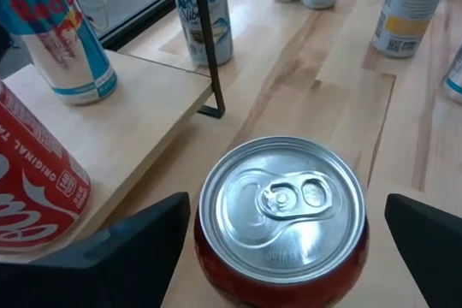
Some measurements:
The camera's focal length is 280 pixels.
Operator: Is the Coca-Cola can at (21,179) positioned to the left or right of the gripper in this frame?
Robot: left
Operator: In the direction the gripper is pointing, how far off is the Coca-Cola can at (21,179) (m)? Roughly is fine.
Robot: 0.02
